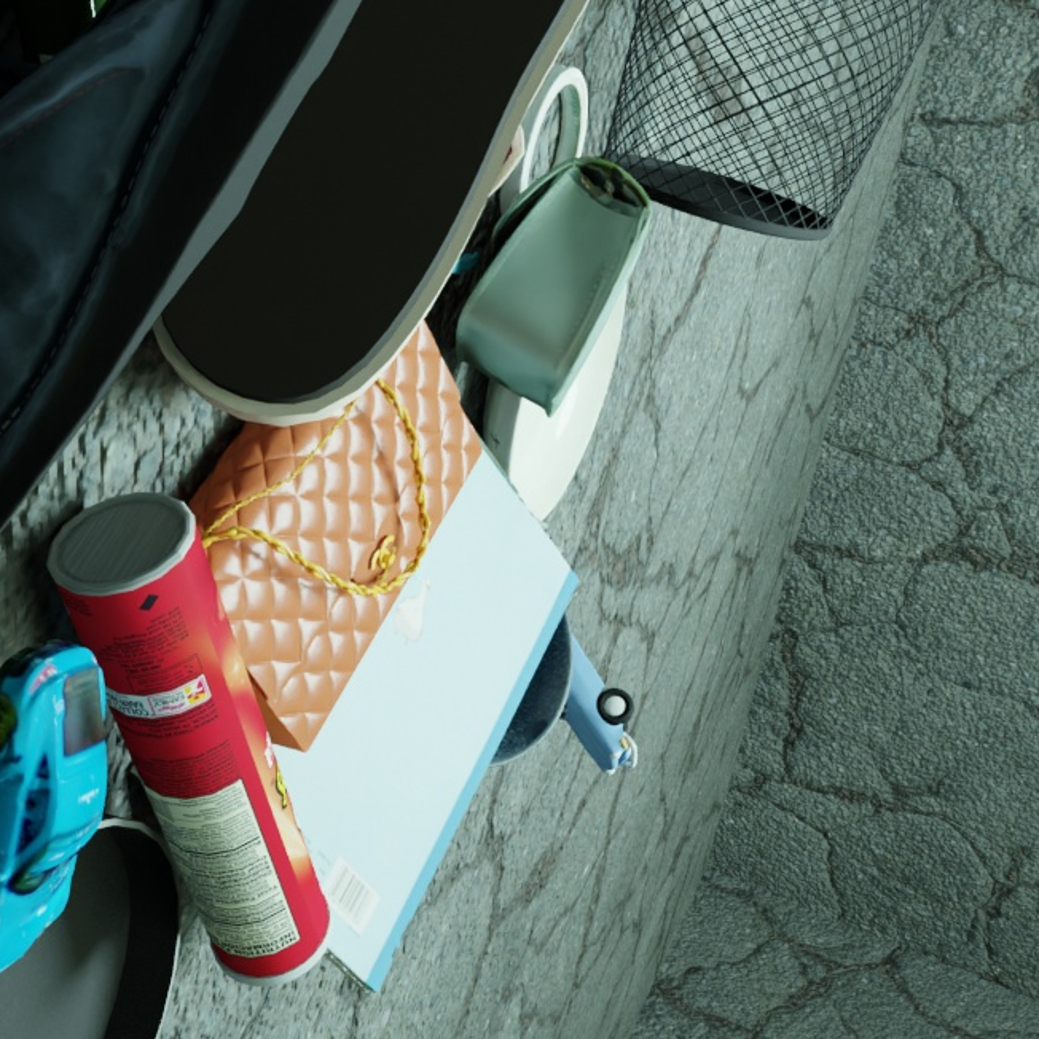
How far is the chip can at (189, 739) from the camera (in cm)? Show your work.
Opposite edges: (105, 499), (279, 979)
True span across the view ~ 18.9 cm
Span in pixels = sqrt((279 - 105)**2 + (979 - 499)**2) = 511 px
Focal length ~ 1460 px
Depth = focal length * true span / span in pixels = 1460 * 18.9 / 511 = 54.0 cm
